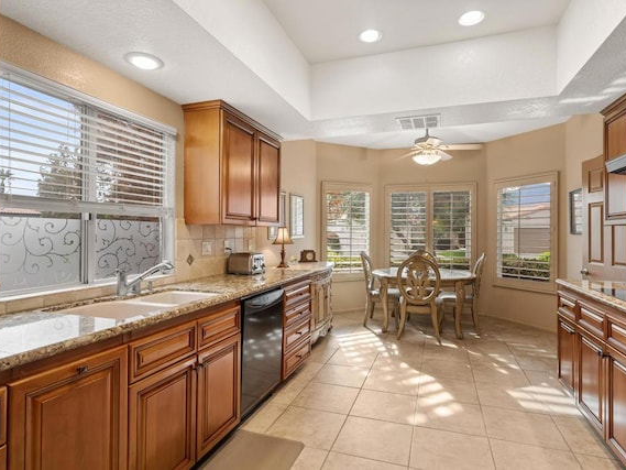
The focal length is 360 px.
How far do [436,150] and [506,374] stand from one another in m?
2.39

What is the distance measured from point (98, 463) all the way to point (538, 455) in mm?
2284

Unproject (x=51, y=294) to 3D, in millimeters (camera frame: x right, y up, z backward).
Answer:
(-1354, -307, -1875)

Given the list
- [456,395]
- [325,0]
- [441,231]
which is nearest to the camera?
[325,0]

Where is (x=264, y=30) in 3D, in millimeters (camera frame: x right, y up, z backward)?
(-329, 1398, -2438)

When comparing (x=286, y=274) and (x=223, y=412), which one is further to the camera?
(x=286, y=274)

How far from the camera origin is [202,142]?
2.83 m

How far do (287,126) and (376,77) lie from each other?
0.95m

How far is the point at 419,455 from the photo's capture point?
2072mm

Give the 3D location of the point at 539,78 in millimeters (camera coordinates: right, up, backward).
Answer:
(1656, 1141, -2559)

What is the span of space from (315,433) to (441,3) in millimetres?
2935

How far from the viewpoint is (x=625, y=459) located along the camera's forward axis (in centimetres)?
178

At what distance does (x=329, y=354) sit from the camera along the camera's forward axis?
3778 mm

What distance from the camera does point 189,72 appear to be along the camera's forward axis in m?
2.28

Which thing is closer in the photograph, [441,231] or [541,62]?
[541,62]

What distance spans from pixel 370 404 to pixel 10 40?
3059 mm

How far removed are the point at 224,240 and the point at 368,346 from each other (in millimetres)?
2025

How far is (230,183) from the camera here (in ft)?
9.53

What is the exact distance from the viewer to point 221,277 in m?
3.01

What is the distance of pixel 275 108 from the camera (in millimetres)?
2977

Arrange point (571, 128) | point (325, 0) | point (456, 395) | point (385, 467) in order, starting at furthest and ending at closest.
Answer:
point (571, 128) → point (456, 395) → point (325, 0) → point (385, 467)

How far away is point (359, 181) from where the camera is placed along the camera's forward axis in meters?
5.79

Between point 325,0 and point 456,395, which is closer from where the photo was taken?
point 325,0
